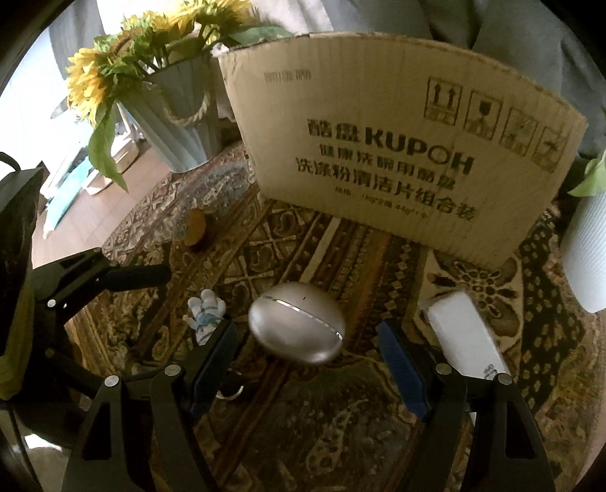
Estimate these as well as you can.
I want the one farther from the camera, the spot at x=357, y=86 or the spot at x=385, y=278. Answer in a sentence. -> Given the spot at x=357, y=86 and the spot at x=385, y=278, the farther one from the lens is the spot at x=385, y=278.
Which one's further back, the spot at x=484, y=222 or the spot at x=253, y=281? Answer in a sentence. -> Comparing the spot at x=484, y=222 with the spot at x=253, y=281, the object at greater depth is the spot at x=253, y=281.
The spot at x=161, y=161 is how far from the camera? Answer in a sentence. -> From the lens, the spot at x=161, y=161 is about 35.2 centimetres away.
